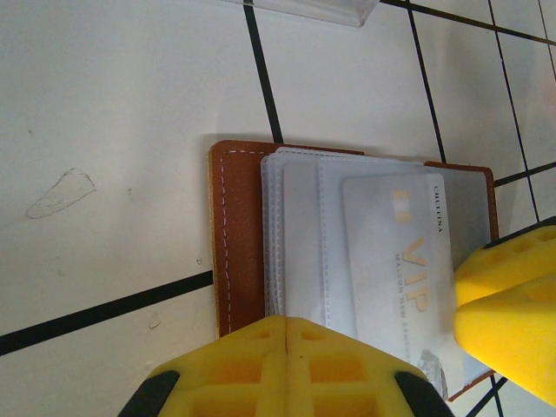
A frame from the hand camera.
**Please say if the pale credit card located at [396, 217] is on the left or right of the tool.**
Easy: right.

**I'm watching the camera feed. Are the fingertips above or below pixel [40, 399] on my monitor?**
The fingertips appear above pixel [40, 399] in the picture.

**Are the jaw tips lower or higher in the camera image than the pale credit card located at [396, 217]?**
In the camera image, the jaw tips appear lower than the pale credit card located at [396, 217].

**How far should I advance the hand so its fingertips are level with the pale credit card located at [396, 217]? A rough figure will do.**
Roughly 4cm.

